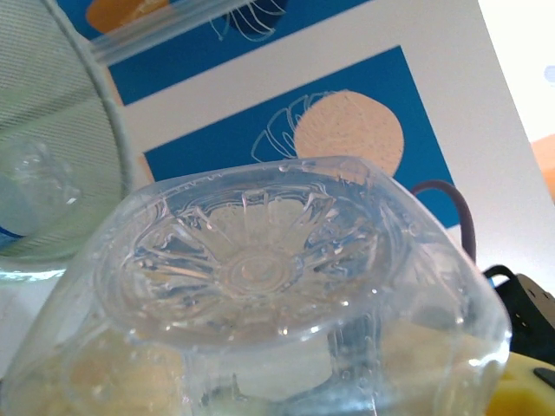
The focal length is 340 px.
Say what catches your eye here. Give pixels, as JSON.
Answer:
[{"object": "clear plastic bottle", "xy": [260, 286]}]

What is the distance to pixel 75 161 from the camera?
0.946 feet

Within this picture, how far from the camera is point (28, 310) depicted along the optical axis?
0.469 m

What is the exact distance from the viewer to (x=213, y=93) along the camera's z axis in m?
0.753

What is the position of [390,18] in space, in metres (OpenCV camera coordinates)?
(0.244, -0.409, 0.732)

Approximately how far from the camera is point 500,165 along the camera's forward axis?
744 millimetres

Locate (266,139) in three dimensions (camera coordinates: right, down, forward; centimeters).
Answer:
(-2.5, -14.9, 75.5)

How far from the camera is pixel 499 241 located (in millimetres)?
749

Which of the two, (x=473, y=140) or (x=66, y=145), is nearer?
(x=66, y=145)

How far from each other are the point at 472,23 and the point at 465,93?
0.486ft

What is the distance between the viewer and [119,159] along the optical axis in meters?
0.290

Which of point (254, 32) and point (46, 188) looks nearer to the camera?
point (46, 188)

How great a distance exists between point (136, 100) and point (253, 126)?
269mm

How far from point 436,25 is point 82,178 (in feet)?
2.532

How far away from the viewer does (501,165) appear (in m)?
0.744

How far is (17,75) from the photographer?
284 millimetres

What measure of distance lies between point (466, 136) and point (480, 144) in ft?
0.121
